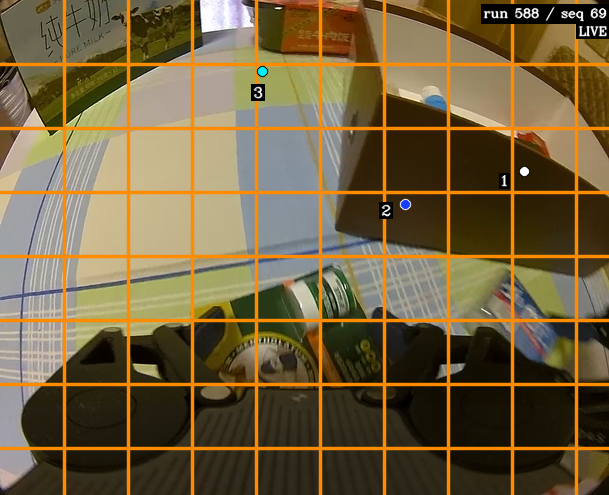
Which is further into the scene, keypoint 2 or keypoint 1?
Keypoint 2.
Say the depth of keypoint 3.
30.9 cm.
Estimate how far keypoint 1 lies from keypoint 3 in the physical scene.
31.3 cm.
